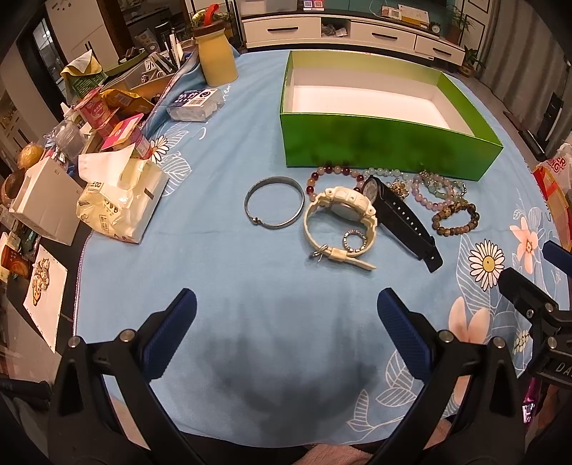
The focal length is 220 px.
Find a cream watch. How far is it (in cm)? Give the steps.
Pixel: (344, 199)
Endpoints: (339, 261), (341, 186)
Apparent span = √((341 − 339)² + (261 − 186)²) = 75 px
Physical span ≈ 6.3 cm
Depth = focal length × physical span / apparent span = 220 × 6.3 / 75 = 18.5 cm
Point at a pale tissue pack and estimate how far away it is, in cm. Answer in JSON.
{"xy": [193, 105], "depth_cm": 28.4}
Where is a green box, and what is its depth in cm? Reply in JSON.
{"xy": [328, 88], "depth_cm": 32.3}
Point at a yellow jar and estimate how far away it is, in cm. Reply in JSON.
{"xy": [215, 52], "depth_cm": 30.3}
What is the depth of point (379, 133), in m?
0.187
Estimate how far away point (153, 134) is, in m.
0.310
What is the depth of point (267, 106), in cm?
30.6
